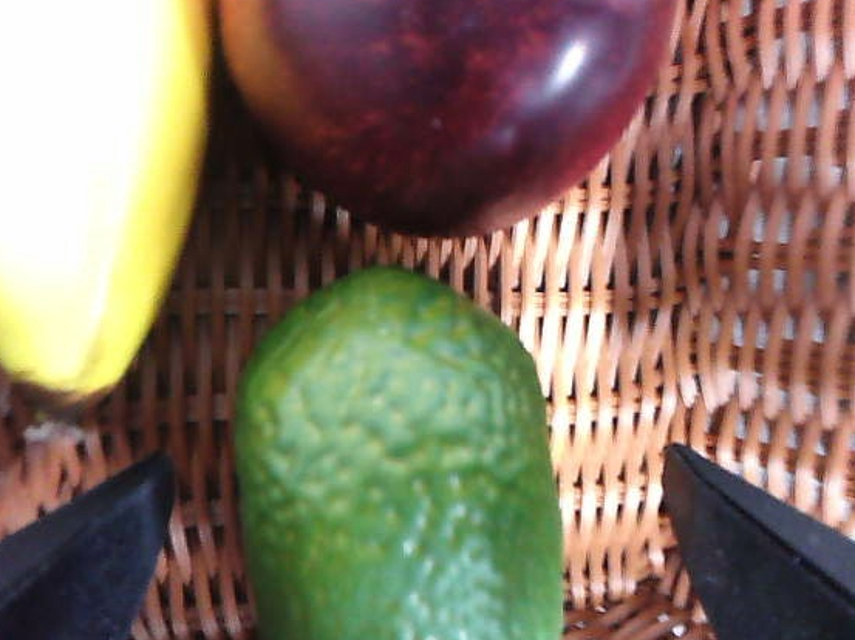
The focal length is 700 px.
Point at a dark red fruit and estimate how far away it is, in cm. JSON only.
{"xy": [441, 67], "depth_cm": 8.7}
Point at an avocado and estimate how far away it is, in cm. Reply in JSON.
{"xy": [396, 393], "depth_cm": 9.6}
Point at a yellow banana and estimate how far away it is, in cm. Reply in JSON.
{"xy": [62, 144], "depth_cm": 9.8}
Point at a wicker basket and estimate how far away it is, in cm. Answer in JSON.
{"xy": [719, 237], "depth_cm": 14.8}
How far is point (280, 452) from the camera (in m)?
0.099
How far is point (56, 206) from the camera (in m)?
0.099
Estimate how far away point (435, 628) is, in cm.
9.5
